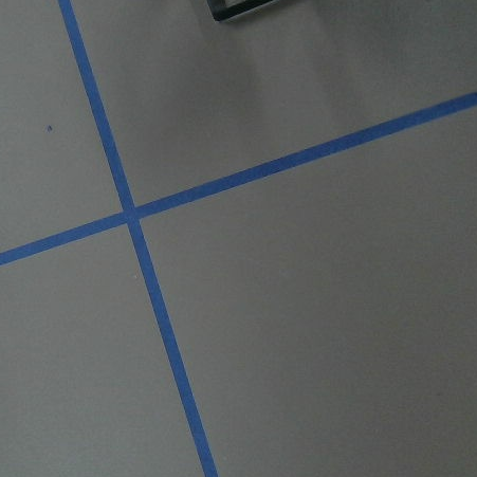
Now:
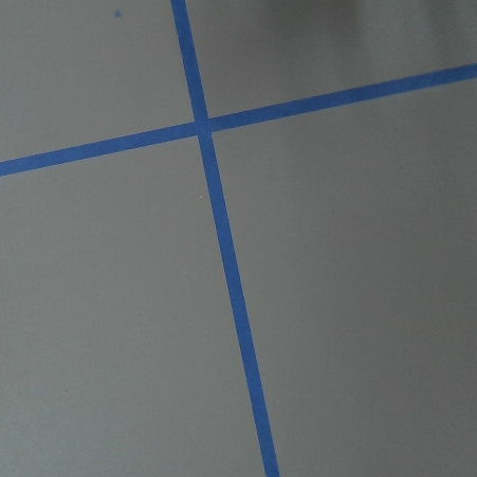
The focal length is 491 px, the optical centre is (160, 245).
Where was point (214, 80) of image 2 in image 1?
[136, 173]
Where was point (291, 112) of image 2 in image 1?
[207, 193]
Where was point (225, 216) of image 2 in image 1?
[159, 292]
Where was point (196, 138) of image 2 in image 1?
[126, 225]
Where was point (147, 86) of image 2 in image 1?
[80, 185]
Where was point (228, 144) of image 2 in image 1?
[154, 227]
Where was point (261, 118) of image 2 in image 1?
[181, 202]
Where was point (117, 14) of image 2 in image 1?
[49, 128]
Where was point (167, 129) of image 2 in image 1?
[101, 220]
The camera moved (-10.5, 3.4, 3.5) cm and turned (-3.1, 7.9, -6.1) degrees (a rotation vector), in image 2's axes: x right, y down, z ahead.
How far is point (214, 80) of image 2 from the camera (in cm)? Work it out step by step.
Match in image 1: (136, 173)
Lens distortion: small
Corrected for the turn = (136, 173) rotated by (3.1, -7.9, 6.1) degrees = (76, 138)
Parallax in x = 76 - 214 = -138 px
Pixels from centre = 76 - 160 = -84 px
Depth = (focal length * move right - pixels from centre * move ahead) / parallax = (491 * (-10.5) - (-84) * 3.5) / (-138) = (-5155.5 - (-294)) / (-138) = -4861.5 / (-138) = 35.2 cm
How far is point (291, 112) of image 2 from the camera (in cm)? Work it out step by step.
Match in image 1: (207, 193)
Lens distortion: small
Corrected for the turn = (207, 193) rotated by (3.1, -7.9, 6.1) degrees = (146, 168)
Parallax in x = 146 - 291 = -145 px
Pixels from centre = 146 - 160 = -14 px
Depth = (focal length * move right - pixels from centre * move ahead) / parallax = (491 * (-10.5) - (-14) * 3.5) / (-145) = (-5155.5 - (-49)) / (-145) = -5106.5 / (-145) = 35.2 cm
